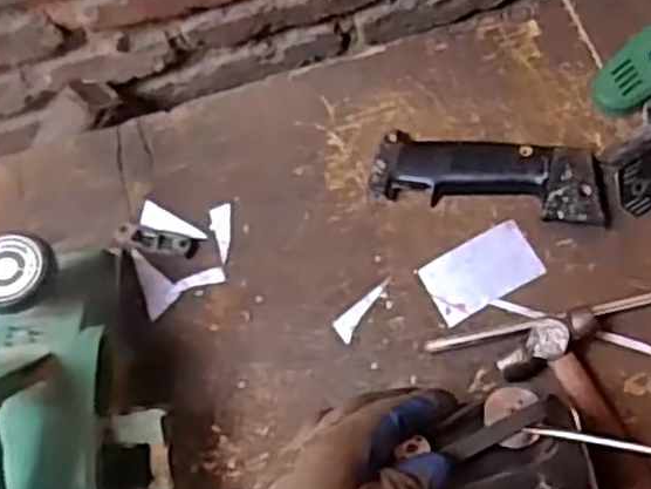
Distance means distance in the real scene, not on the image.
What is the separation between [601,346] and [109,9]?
0.557m

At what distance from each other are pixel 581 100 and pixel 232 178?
0.932 ft

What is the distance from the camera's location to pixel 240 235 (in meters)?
0.673

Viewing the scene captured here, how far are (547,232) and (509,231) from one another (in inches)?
1.10

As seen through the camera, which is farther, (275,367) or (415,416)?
(275,367)

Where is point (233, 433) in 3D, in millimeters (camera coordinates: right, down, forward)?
(-62, 132, 618)

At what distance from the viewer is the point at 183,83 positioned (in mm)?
945

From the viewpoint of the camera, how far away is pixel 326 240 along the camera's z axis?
651 mm

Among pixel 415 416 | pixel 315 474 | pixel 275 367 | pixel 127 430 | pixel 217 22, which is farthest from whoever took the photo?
pixel 217 22

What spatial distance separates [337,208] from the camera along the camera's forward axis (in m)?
0.658

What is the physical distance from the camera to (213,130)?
713mm

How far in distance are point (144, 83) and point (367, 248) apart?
403 mm

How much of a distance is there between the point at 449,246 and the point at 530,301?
75mm

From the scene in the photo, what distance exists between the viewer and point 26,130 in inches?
37.79

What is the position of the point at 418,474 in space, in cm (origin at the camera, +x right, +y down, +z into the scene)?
(4.7, 11.5, 42.3)

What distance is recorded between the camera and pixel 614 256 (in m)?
0.593

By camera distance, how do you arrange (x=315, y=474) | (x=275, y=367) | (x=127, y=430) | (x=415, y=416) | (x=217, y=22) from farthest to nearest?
(x=217, y=22) > (x=275, y=367) > (x=127, y=430) > (x=415, y=416) > (x=315, y=474)

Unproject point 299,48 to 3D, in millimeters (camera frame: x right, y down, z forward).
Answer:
(-26, -214, 942)

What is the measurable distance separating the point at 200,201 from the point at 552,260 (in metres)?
0.278

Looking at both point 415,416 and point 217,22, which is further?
point 217,22

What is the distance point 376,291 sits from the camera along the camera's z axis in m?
0.627

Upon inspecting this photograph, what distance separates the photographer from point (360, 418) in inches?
16.70
